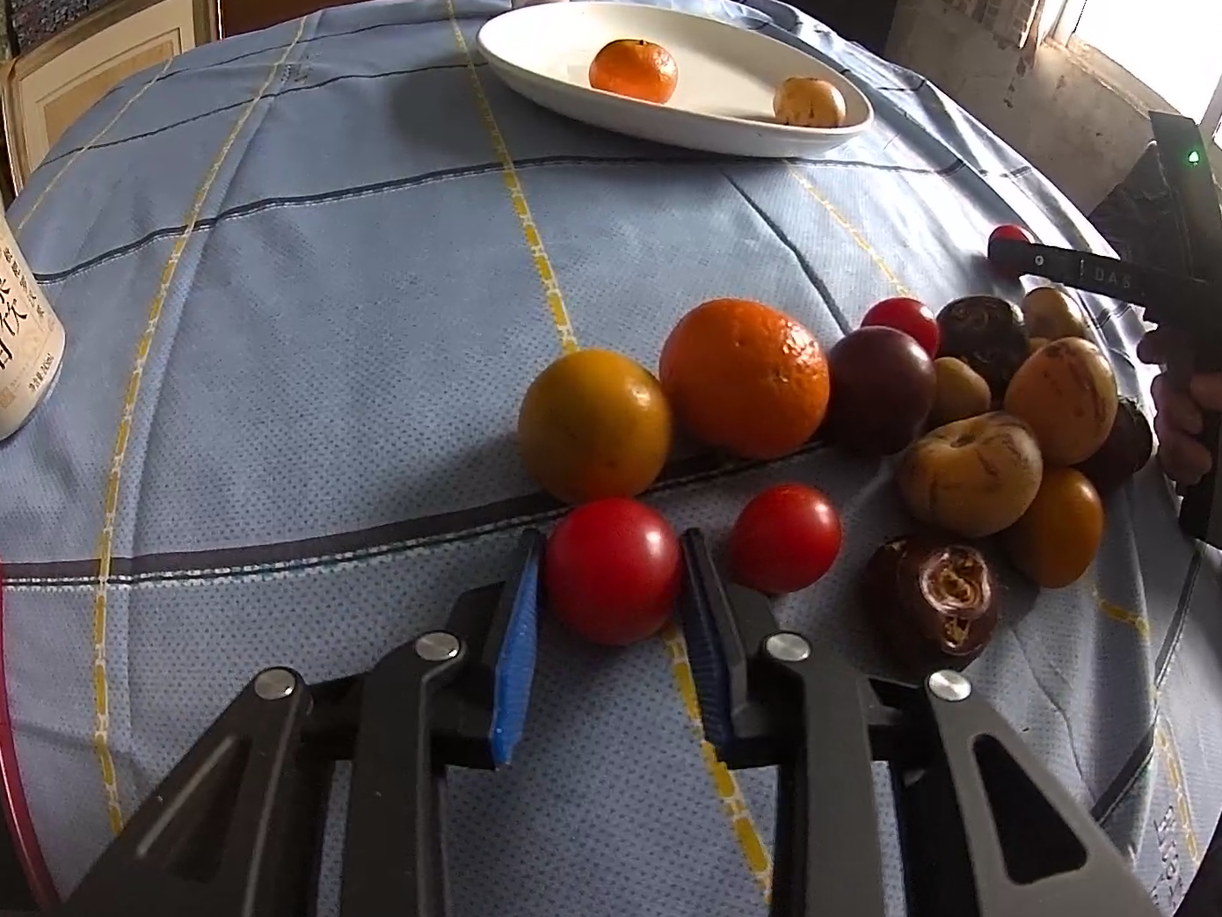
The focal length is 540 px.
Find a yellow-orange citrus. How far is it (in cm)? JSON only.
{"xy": [594, 425], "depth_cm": 11.8}
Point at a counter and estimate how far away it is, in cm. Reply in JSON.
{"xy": [311, 257], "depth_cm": 18.1}
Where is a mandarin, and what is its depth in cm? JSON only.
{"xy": [634, 69], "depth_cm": 23.8}
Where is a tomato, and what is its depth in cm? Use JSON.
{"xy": [612, 569], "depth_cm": 10.3}
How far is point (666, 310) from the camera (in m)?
0.186
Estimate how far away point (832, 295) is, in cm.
20.5
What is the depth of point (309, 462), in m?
0.134
